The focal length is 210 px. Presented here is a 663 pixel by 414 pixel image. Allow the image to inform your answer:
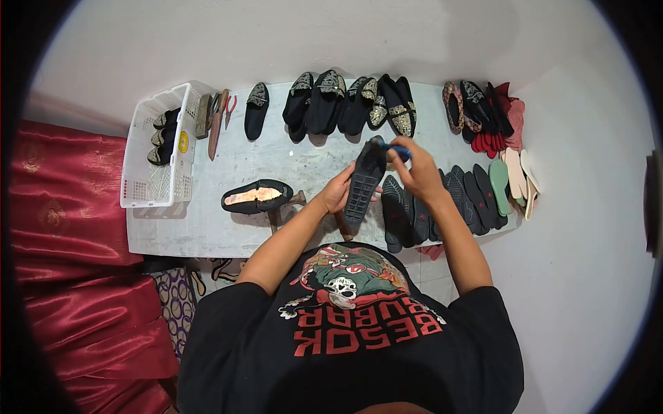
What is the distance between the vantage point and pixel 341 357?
17.4cm

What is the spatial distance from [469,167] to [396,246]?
45.2 centimetres

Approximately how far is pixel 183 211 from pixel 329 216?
58.6 centimetres

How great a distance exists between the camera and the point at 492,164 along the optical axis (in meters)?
0.730

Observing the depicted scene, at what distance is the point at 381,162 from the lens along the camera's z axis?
0.500 metres

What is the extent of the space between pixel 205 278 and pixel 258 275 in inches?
53.48

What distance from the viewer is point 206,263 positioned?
4.421 ft

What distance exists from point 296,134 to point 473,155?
731 mm

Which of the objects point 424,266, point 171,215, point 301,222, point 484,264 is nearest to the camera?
point 484,264

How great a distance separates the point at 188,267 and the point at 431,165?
5.576 feet

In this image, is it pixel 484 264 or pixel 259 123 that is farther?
pixel 259 123

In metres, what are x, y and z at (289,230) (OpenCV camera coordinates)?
(-0.101, 0.055, 0.442)

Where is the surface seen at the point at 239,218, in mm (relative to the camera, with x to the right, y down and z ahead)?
(-347, 48, 703)

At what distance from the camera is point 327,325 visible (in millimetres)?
214

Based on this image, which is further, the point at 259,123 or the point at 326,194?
the point at 259,123

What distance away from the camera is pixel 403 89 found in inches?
28.15

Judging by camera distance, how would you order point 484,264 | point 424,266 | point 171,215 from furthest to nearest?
point 424,266 > point 171,215 > point 484,264

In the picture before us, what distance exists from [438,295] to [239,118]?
1.696 metres

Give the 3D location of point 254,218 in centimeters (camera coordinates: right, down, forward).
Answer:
(-29.1, 4.9, 70.8)

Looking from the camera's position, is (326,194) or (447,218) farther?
(326,194)

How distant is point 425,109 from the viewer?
0.765m

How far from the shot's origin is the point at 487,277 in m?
0.331

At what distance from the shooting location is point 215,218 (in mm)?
700
